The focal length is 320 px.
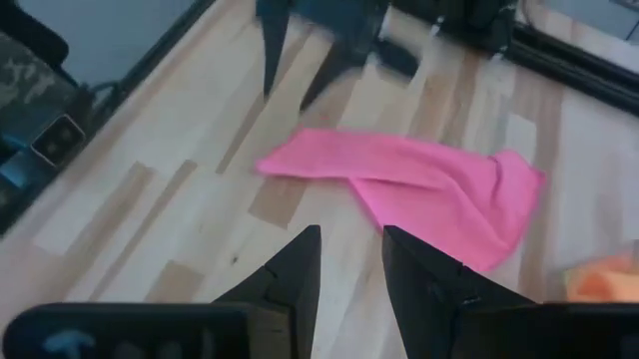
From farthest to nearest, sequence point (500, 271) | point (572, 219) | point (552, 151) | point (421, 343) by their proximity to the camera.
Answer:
point (552, 151)
point (572, 219)
point (500, 271)
point (421, 343)

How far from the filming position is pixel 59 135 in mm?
303

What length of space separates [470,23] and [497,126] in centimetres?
16.8

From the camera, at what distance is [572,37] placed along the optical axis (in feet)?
1.831

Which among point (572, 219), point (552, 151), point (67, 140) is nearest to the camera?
point (67, 140)

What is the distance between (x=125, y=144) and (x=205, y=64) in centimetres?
14.0

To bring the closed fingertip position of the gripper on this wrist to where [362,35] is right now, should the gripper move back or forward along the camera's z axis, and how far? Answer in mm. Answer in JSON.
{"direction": "forward", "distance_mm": 109}

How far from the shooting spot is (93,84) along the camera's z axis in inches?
14.48

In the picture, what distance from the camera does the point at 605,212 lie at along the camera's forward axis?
0.425m

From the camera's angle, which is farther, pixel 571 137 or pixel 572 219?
pixel 571 137

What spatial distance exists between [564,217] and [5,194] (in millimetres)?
623

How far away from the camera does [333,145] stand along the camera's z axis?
38.2cm

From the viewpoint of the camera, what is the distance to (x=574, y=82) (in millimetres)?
507

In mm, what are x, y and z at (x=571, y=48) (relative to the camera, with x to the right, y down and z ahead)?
(411, -219, 526)

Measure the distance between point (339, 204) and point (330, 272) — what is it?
2.97 inches

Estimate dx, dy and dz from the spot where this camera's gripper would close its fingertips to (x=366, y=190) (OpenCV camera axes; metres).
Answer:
(0.041, -0.008, 0.255)

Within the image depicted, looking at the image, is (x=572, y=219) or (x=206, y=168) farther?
(x=572, y=219)

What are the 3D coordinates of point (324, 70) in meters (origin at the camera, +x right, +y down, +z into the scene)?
(0.004, -0.104, 0.302)

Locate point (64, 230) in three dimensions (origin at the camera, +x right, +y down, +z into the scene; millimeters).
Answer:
(-244, 47, 305)

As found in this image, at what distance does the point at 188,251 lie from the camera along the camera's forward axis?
0.317 m

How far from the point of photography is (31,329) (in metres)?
0.035

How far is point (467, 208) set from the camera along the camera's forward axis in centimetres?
37.7

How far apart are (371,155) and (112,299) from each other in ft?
0.980

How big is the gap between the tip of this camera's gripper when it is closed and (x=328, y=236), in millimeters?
243

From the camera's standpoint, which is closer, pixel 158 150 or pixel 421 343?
pixel 421 343

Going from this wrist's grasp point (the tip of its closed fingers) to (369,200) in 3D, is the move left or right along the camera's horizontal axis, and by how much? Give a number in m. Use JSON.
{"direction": "right", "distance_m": 0.044}

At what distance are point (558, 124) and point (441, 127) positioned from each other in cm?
19.5
